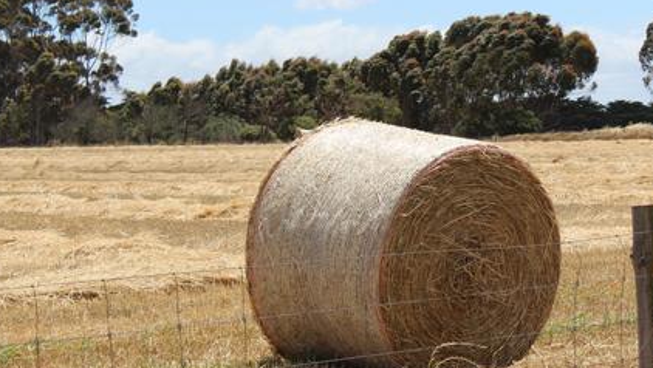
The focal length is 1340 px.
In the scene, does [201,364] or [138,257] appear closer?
[201,364]

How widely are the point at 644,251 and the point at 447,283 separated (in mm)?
2862

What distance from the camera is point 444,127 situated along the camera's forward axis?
68.2 meters

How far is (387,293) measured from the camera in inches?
364

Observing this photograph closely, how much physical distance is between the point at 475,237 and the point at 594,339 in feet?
3.84

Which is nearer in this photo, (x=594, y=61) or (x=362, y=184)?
(x=362, y=184)

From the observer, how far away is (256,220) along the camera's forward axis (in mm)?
10312

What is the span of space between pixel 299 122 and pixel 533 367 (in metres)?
65.8

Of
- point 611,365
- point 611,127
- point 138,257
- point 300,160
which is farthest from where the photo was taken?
point 611,127

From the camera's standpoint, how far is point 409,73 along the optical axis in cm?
7212

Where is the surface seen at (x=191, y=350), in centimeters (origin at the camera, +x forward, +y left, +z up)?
(1024, 103, -126)

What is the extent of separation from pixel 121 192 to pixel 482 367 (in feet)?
77.4

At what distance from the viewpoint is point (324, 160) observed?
1013cm

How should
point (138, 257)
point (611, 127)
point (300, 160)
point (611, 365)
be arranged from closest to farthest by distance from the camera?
point (611, 365)
point (300, 160)
point (138, 257)
point (611, 127)

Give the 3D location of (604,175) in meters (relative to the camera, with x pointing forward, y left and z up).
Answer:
(29.25, -6.11, 0.19)

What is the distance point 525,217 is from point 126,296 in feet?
17.0

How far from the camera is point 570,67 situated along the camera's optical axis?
65.6 meters

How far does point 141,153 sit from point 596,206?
31282 millimetres

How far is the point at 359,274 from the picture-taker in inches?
367

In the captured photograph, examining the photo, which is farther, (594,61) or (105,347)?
(594,61)

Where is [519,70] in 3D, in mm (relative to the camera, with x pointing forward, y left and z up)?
(65455, -9467, 5592)

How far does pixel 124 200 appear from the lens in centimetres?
2898

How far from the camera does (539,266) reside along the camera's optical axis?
33.7ft
